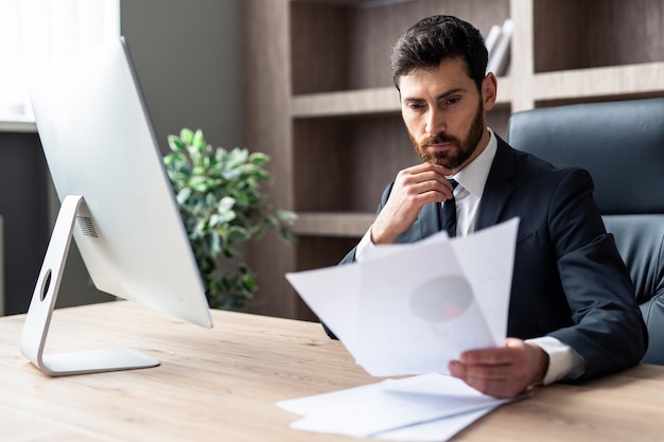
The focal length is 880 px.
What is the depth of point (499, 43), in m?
3.256
